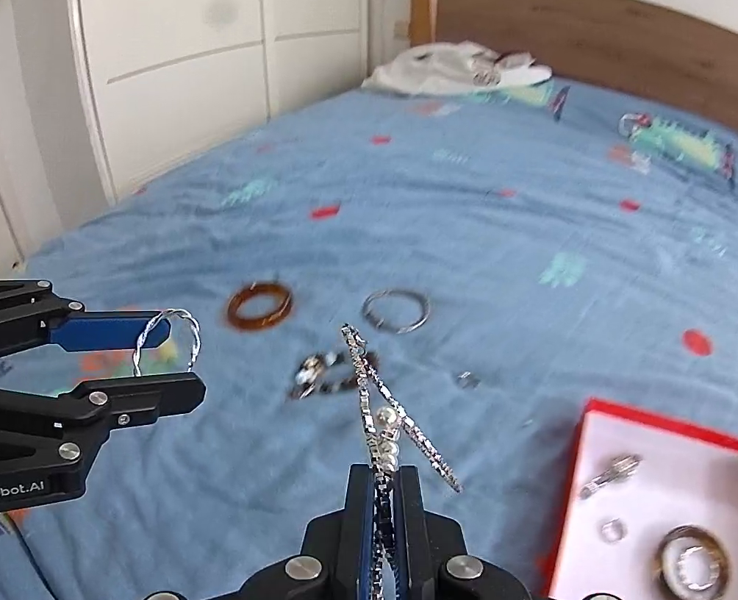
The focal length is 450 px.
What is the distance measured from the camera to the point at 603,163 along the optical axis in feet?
3.056

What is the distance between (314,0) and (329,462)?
1.862 meters

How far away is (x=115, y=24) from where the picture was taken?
961 mm

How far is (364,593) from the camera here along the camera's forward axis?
0.072 m

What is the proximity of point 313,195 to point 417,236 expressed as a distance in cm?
21.4

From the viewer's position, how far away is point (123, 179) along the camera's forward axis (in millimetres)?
1190

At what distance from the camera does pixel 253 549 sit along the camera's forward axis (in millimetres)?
290

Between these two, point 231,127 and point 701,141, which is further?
point 231,127

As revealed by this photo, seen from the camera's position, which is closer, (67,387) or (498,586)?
(498,586)

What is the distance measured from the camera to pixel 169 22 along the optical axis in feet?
3.630

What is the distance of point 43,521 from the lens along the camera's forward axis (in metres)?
0.297

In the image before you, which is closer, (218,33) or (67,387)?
(67,387)

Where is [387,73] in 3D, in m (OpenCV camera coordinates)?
(0.061, -0.816, 1.486)

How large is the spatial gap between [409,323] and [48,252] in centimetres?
72.2

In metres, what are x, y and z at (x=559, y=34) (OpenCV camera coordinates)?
(0.717, -1.060, 1.436)

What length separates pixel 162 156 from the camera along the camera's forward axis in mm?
1288

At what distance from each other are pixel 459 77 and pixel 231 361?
1.292 meters

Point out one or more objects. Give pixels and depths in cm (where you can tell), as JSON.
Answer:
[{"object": "clip", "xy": [611, 475], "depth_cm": 32.3}, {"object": "brown bangle", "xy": [692, 567]}, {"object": "ring", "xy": [613, 530]}]
